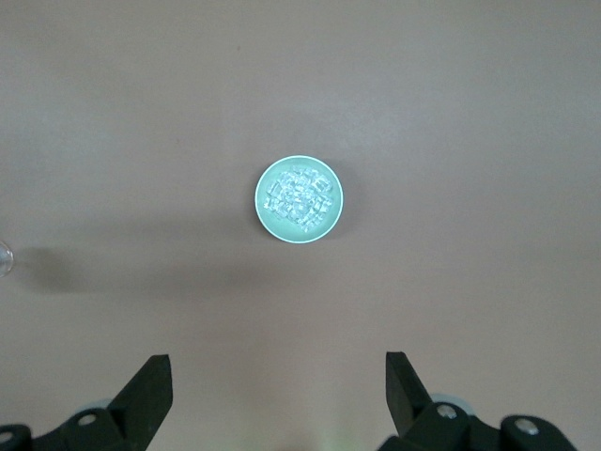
1. Fingertips to the pale green bowl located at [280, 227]: how far? Reply in plain English.
The pale green bowl is 0.422 meters away.
